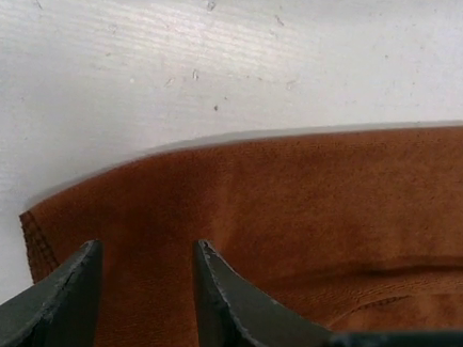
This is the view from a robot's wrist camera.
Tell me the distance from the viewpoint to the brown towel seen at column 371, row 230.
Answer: Its depth is about 9.0 in.
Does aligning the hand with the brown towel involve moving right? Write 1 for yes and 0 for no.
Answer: 1
